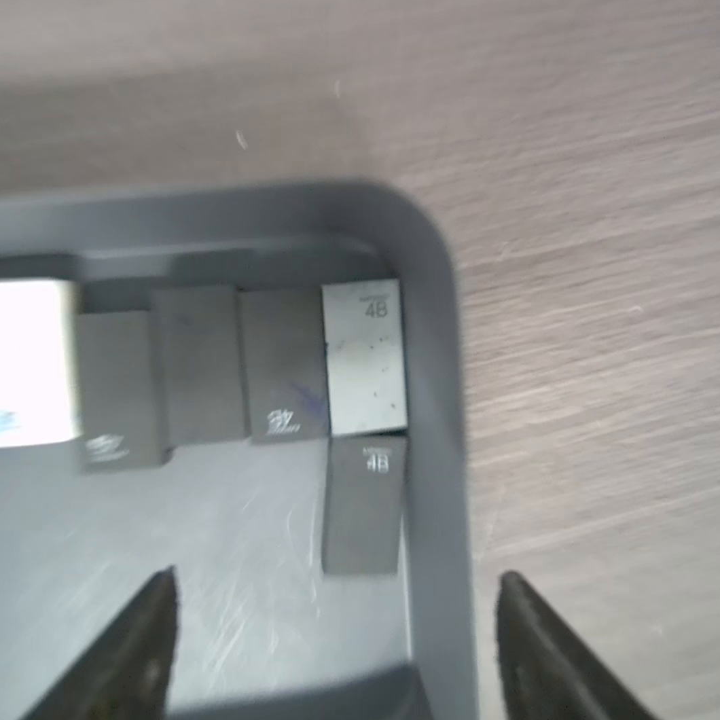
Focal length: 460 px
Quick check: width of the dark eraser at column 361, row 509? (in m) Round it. roughly 0.03 metres
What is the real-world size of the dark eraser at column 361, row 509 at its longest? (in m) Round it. roughly 0.05 metres
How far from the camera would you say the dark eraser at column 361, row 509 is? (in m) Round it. roughly 0.15 metres
